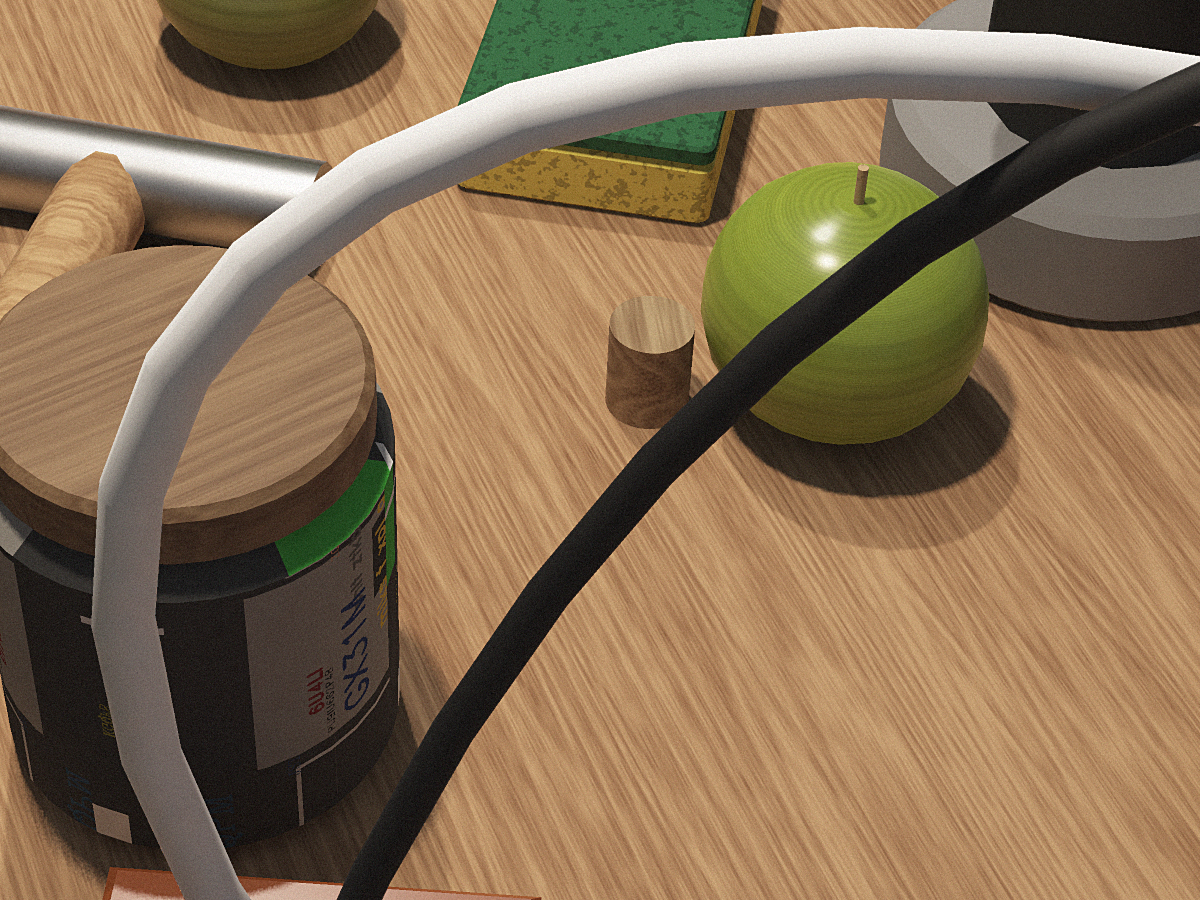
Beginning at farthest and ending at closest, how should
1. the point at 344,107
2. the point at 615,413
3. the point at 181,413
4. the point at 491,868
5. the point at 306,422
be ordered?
1. the point at 344,107
2. the point at 615,413
3. the point at 491,868
4. the point at 306,422
5. the point at 181,413

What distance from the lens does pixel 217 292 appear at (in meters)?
0.359

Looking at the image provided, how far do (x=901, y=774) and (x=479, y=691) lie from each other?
6.85 inches

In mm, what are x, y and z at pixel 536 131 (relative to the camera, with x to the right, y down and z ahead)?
(-8, -42, 348)

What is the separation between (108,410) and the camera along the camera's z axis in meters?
0.503

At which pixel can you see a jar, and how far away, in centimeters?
(233, 549), 49.4 centimeters

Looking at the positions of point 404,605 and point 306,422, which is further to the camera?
point 404,605

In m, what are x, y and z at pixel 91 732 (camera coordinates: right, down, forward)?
(-0.101, 0.056, 0.528)

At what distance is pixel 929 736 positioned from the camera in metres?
0.587

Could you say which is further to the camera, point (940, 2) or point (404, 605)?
point (940, 2)

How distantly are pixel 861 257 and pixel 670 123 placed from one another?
1.074 feet

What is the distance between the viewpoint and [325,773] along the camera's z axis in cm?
55.0

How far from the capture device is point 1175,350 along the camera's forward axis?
2.232ft

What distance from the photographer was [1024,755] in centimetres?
58.4

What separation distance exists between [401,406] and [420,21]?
0.161 meters

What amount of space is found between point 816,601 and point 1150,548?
0.083 m

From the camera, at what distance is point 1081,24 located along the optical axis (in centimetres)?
65.0

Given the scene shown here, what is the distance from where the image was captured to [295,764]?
541 mm
